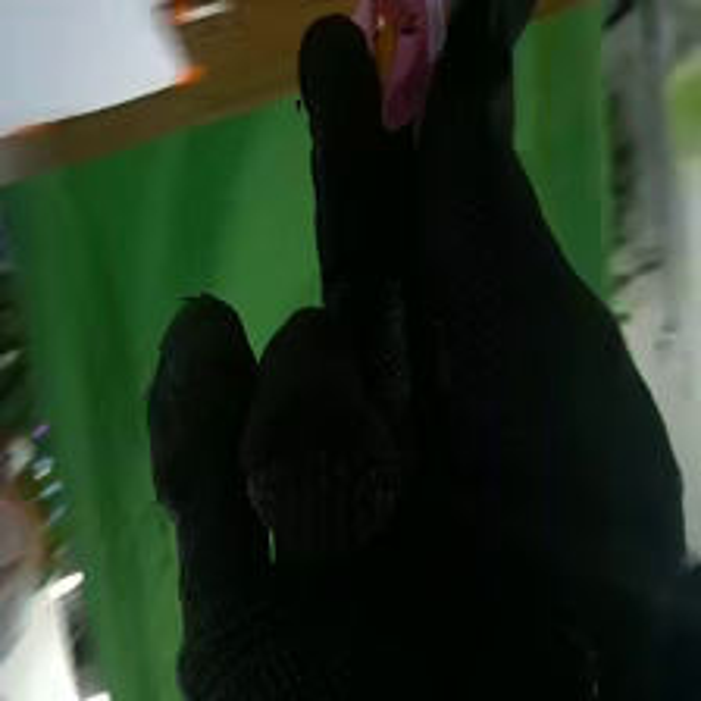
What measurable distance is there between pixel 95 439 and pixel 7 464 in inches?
71.06

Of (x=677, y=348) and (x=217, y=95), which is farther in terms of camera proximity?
(x=677, y=348)

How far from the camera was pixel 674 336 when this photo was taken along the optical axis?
2.542m

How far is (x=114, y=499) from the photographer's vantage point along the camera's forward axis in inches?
46.43

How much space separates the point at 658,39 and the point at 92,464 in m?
3.384

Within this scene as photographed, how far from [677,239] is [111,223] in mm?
3311

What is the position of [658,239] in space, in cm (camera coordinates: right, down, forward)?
(218.7, -44.1, 251.6)

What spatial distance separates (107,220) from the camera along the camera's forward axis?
109.2 centimetres

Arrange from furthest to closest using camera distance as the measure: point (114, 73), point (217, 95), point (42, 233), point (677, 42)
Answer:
point (677, 42) → point (42, 233) → point (217, 95) → point (114, 73)

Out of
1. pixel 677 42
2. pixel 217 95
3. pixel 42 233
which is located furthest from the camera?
pixel 677 42

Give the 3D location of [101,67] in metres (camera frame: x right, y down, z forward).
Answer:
(-0.187, -0.117, 0.259)

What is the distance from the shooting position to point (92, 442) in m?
1.158

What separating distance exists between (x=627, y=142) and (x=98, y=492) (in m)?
3.326

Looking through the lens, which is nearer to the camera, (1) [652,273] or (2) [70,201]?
(2) [70,201]

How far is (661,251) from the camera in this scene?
8.248ft

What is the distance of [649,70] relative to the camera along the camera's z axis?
7.799 feet

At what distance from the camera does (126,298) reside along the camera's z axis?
1.105 meters

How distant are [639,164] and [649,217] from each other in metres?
0.227

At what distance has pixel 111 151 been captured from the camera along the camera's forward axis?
1.142 ft

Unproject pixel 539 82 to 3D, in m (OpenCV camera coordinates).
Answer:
(0.638, -0.513, 1.205)

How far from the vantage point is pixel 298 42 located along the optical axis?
306 millimetres

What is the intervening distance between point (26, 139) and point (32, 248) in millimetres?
1071

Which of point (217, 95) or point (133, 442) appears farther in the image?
point (133, 442)
